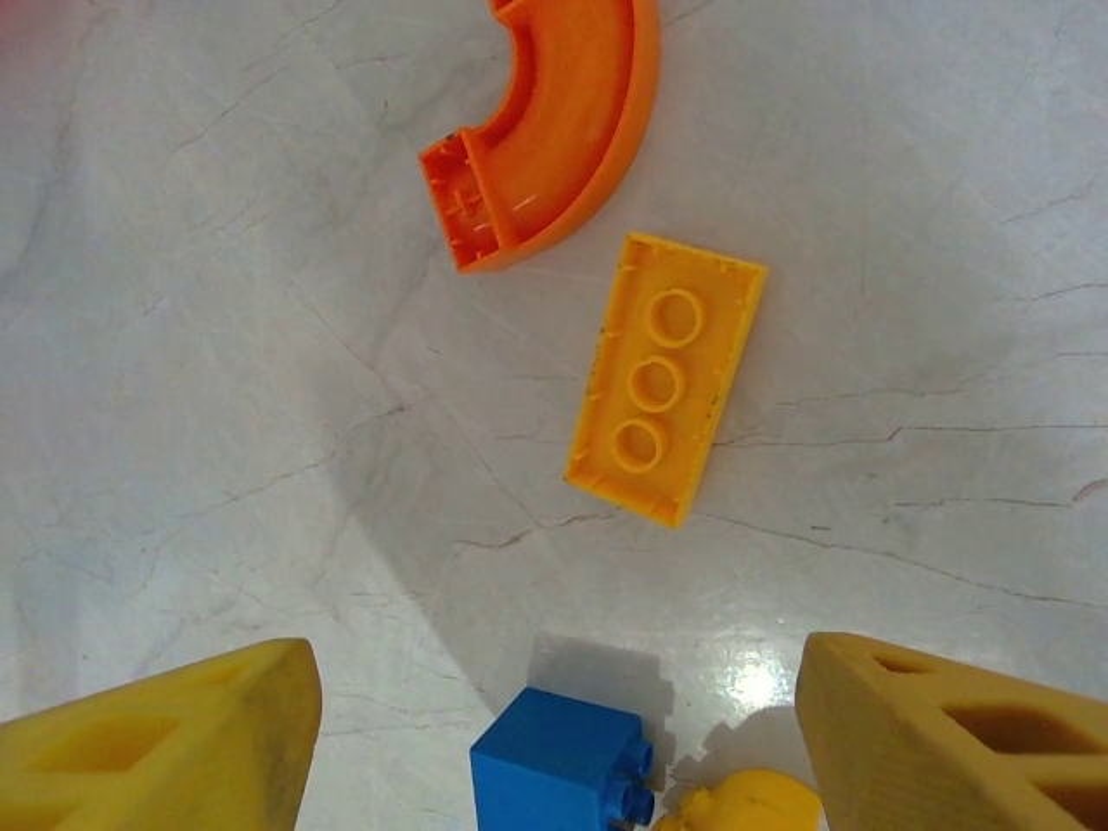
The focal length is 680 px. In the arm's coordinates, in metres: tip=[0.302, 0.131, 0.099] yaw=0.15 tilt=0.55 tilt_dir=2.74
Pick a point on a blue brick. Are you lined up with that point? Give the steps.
Blue brick: at (563, 762)
Spot straight below the gripper: (717, 499)
Gap right in the picture ~ -0.032 m
Gap up in the picture ~ -0.069 m
Picture right, in the arm's axes = (cos(yaw), sin(yaw)) = (cos(0.15), sin(0.15)) = (0.989, 0.149)
Picture up, in the arm's axes = (-sin(yaw), cos(yaw)) = (-0.149, 0.989)
Move = gap right * picture right + gap up * picture up = -0.032 * (0.989, 0.149) + (-0.069) * (-0.149, 0.989) = (-0.021, -0.073) m
New position = tip + move = (0.302, 0.131) + (-0.021, -0.073) = (0.281, 0.058) m
Distance to move = sqrt((-0.021)**2 + (-0.073)**2) = 0.076 m
Lined up (within 0.02 m)? 0.076 >= 0.02, so no
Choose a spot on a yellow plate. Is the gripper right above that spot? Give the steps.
Yellow plate: at (667, 376)
Spot straight below the gripper: (717, 499)
Gap right in the picture ~ -0.009 m
Gap up in the picture ~ 0.032 m
Picture right, in the arm's axes = (cos(yaw), sin(yaw)) = (cos(0.15), sin(0.15)) = (0.989, 0.149)
Picture up, in the arm's axes = (-sin(yaw), cos(yaw)) = (-0.149, 0.989)
Move = gap right * picture right + gap up * picture up = -0.009 * (0.989, 0.149) + 0.032 * (-0.149, 0.989) = (-0.014, 0.030) m
New position = tip + move = (0.302, 0.131) + (-0.014, 0.030) = (0.288, 0.161) m
Distance to move = sqrt((-0.014)**2 + 0.030**2) = 0.033 m
Lined up (within 0.02 m)? 0.033 >= 0.02, so no
